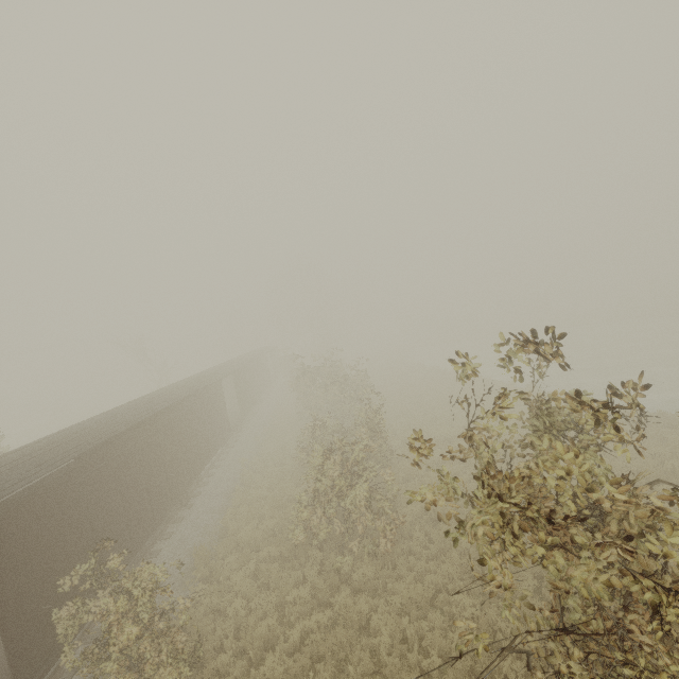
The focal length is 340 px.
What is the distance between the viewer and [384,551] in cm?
1044

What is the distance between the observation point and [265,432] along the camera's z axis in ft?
83.1

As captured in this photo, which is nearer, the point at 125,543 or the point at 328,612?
the point at 328,612

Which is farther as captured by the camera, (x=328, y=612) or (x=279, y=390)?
(x=279, y=390)

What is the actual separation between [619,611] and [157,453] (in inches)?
515

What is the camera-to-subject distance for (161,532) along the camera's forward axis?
13219mm

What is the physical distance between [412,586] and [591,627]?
603cm

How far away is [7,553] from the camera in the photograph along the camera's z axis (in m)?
6.52

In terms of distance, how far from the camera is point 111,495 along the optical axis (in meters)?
9.67

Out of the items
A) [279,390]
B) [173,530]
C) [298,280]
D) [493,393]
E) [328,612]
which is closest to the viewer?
[328,612]

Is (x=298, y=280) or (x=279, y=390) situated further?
(x=298, y=280)

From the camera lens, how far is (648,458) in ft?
41.5

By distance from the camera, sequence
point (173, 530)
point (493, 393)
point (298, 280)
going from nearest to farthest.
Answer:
point (173, 530) → point (493, 393) → point (298, 280)

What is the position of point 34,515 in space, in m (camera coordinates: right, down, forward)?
(-6.48, 3.73, 7.21)

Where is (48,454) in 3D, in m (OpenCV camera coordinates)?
(-7.45, 2.94, 8.68)

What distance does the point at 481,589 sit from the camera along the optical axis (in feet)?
29.5

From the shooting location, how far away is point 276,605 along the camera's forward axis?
9734 millimetres

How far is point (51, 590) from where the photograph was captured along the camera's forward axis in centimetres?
728

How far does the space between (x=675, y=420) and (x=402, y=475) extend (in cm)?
1276

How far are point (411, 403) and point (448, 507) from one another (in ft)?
50.5
